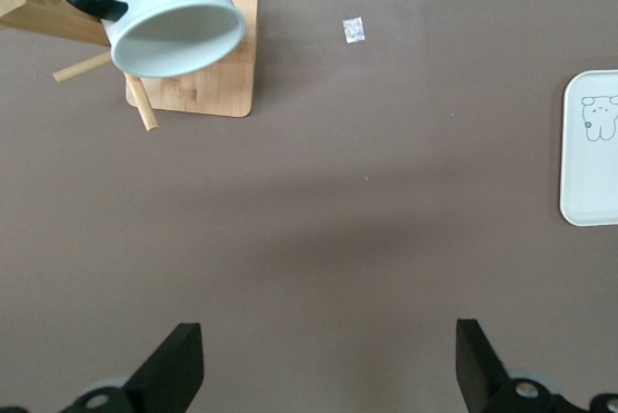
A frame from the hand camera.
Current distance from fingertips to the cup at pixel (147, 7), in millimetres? 215 mm
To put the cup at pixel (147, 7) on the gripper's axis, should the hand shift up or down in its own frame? up
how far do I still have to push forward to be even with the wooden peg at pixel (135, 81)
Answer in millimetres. 180 mm
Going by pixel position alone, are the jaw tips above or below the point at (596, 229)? below
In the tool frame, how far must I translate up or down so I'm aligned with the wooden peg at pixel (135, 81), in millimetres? 113 mm up
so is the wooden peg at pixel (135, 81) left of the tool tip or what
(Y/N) Y
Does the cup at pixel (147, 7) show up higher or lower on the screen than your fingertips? higher
